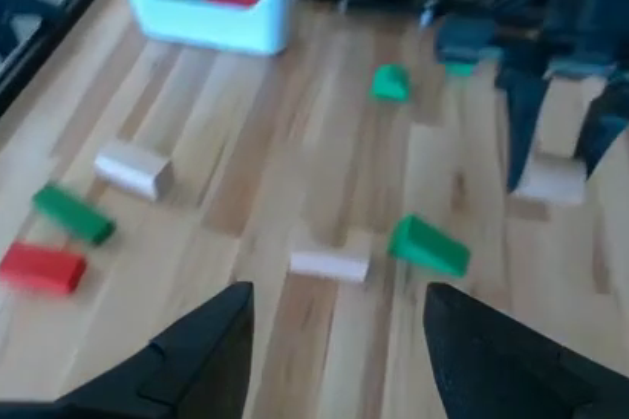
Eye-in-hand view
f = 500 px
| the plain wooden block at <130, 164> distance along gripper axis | 32.6 cm |
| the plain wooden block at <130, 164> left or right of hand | left |
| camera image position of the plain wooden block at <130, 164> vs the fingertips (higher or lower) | higher |
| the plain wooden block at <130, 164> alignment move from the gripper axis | 16.0 cm to the left, 4.5 cm down |
